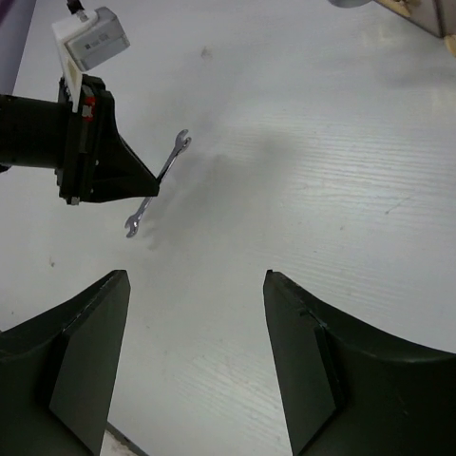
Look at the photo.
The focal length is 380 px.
How far must I translate sideways so my jaws align with the small silver wrench at [181, 142]?
Answer: 1.6 cm left, roughly.
Along the gripper's forward direction, how far do the fingertips have left to the small silver wrench at [181, 142]?
Answer: I'd say 26.1 cm.
